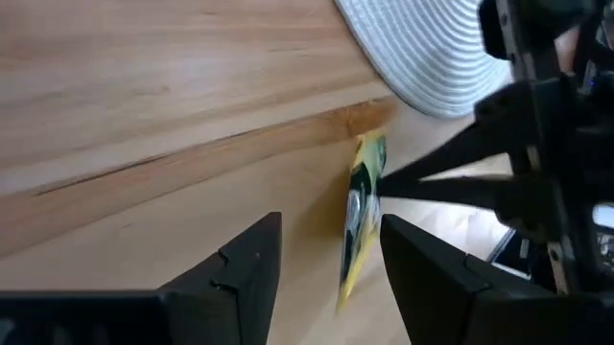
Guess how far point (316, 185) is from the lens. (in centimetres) Around 13.8 centimetres.
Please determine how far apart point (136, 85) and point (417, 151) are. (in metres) 0.163 metres
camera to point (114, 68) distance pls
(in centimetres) It's roughly 7.8 centimetres from the lens.
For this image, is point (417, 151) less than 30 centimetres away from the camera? Yep.
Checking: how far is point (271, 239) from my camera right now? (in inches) I'd estimate 3.3 inches.
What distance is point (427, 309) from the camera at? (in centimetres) Point (427, 309) sits about 7.5 centimetres away.
